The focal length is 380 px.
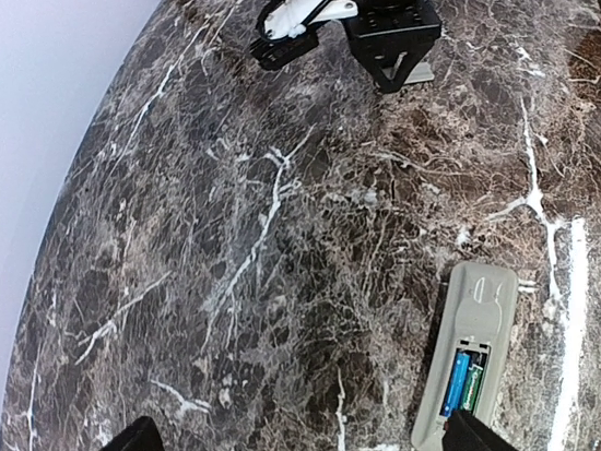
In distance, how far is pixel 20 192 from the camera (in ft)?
1.463

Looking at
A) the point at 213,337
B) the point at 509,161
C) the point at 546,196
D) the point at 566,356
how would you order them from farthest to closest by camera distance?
1. the point at 213,337
2. the point at 509,161
3. the point at 546,196
4. the point at 566,356

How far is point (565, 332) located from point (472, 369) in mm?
77

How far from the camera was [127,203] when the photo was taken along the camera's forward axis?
40.8 cm

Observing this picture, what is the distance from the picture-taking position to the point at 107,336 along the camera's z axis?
0.347 m

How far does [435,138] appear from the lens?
299 millimetres

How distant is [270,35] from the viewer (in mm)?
262

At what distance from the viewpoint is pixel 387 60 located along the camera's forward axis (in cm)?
29.7

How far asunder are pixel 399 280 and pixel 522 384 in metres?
0.119

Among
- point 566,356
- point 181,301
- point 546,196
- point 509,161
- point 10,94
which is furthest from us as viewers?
point 10,94

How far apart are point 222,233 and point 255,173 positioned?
0.212 ft

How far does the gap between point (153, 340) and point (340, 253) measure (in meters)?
0.193

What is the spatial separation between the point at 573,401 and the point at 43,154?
68.7cm

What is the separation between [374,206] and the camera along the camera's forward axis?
296 millimetres

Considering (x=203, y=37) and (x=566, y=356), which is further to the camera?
(x=203, y=37)

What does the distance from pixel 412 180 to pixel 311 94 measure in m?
0.144

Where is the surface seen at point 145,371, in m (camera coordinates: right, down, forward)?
(-0.146, 0.137, 0.315)

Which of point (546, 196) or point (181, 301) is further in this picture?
point (181, 301)

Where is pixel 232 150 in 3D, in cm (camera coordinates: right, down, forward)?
(-7.0, -7.7, 37.5)

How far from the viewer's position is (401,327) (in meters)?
0.254

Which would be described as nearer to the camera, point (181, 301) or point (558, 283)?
point (558, 283)

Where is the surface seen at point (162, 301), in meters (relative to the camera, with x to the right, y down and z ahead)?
(-0.132, 0.072, 0.336)

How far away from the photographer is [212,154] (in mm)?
383
